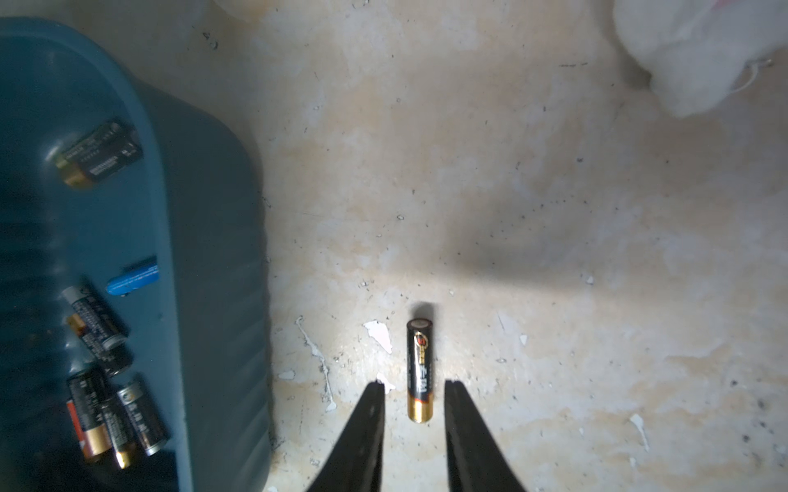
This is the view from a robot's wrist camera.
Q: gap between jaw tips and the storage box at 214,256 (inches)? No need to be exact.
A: 4 inches
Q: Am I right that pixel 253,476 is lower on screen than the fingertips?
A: yes
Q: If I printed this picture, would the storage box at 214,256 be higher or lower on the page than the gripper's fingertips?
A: higher
